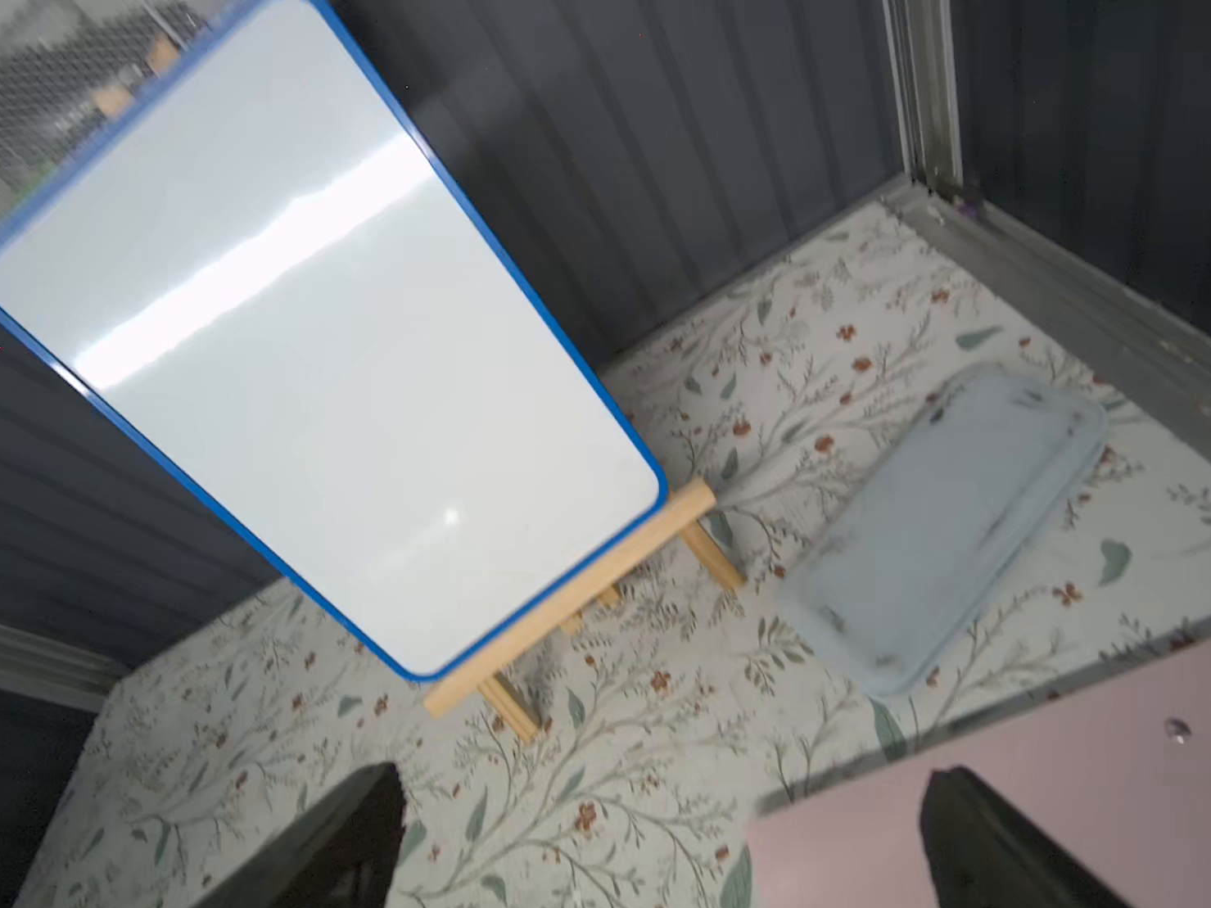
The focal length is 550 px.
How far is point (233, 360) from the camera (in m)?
0.27
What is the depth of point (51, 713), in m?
0.71
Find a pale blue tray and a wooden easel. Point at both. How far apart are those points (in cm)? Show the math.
Pale blue tray: pixel (953, 527), depth ≈ 30.8 cm
Wooden easel: pixel (575, 597), depth ≈ 33.5 cm
Difference in the image plane ≈ 22.1 cm
Depth difference = 33.5 − 30.8 = 2.7 cm
Straight-line distance = √(difference in the image plane² + depth difference²) = √(22.1² + 2.7²) = 22.3 cm
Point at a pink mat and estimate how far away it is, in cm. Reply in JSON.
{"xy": [1183, 765], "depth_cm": 22.8}
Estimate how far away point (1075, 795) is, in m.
0.24
